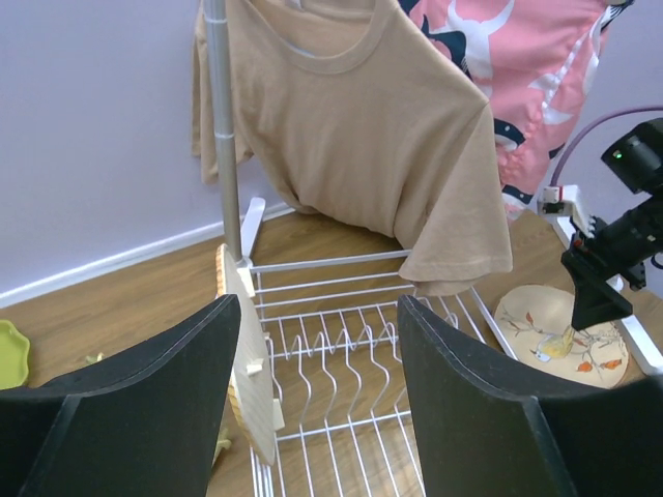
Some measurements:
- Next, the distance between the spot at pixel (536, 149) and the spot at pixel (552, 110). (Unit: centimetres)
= 3.7
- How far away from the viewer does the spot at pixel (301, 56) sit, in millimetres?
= 480
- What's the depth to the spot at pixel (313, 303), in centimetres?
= 63.6
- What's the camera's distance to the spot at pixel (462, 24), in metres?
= 0.418
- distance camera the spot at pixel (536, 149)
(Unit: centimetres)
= 37.6
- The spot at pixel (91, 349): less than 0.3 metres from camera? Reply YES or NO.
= NO
